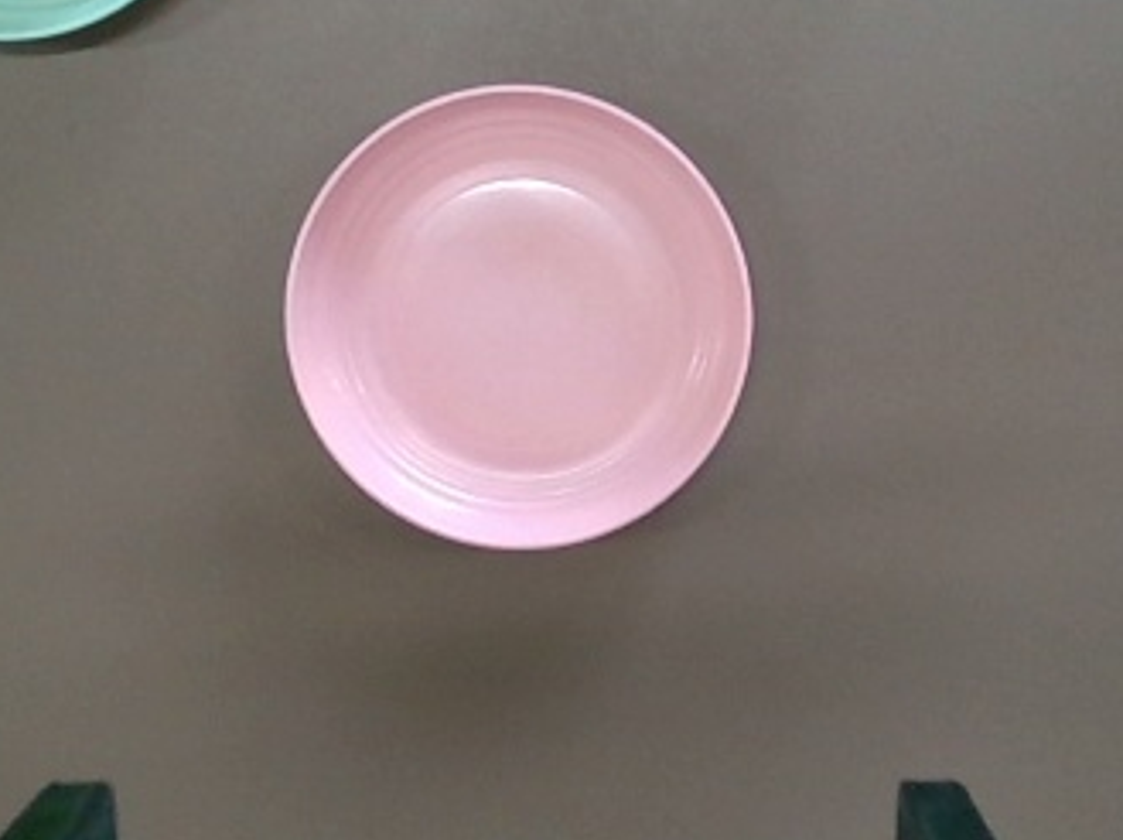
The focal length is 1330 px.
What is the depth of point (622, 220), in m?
0.57
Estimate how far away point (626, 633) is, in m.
0.60
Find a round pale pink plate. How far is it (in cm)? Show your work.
Position in the image: (520, 288)
Endpoints: (288, 317), (749, 317)
Size in pixels = 749 - 288 = 461 px
Physical size ≈ 19.5 cm
Distance = focal length * physical size / size in pixels = 1330 * 19.5 / 461 = 56.3 cm
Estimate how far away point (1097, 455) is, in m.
0.58
